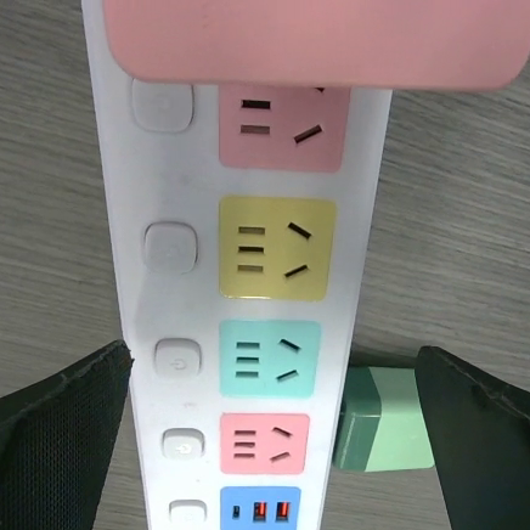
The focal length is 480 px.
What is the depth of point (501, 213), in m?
0.17
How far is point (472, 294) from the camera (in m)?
0.19
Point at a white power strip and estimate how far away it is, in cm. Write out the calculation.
Location: (240, 261)
Endpoints: (116, 284), (365, 253)
Size in the image = √((365 − 116)² + (284 − 253)²) = 251 px
Real size ≈ 7.8 cm
Depth = focal length × real size / size in the image = 480 × 7.8 / 251 = 14.9 cm
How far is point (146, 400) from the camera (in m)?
0.17
